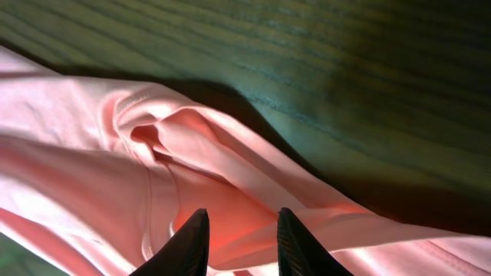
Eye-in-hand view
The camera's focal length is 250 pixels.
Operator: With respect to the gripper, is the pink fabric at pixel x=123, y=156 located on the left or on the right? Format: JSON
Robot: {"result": "left"}
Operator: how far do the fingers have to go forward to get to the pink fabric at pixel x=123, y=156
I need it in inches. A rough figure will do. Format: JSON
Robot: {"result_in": 3}
